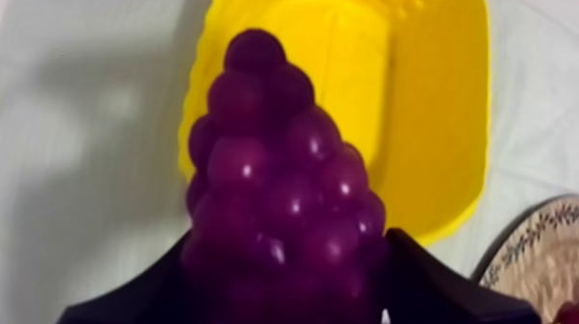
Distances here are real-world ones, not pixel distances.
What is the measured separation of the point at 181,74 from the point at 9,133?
19.1cm

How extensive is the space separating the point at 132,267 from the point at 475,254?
326mm

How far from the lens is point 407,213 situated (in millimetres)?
260

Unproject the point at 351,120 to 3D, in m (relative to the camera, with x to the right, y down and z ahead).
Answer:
(0.055, -0.037, 0.325)

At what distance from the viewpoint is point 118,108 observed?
0.306 m

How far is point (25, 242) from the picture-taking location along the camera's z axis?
0.935ft

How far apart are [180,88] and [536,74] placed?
1.274ft

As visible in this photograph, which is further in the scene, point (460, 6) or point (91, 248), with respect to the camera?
point (91, 248)

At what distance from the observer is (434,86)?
0.916 ft

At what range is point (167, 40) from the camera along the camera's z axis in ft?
1.035

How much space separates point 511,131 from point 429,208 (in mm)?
184

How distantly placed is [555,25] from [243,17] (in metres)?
0.397

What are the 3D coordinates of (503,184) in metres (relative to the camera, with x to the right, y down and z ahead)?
(0.223, 0.022, 0.340)

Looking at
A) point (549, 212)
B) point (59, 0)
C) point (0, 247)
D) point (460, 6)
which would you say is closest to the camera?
point (460, 6)

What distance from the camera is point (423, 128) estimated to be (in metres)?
0.284

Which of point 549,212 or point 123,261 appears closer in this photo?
point 123,261

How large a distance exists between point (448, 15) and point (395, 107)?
0.097 metres

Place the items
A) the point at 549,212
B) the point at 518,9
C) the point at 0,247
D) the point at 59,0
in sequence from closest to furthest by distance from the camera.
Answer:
the point at 0,247, the point at 59,0, the point at 549,212, the point at 518,9

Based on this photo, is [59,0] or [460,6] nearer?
[460,6]

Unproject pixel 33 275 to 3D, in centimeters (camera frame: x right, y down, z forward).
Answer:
(-24.7, 10.9, 28.3)

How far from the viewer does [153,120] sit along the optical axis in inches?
12.16

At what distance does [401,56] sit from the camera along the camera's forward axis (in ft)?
1.064

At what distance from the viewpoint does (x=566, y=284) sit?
34.0cm
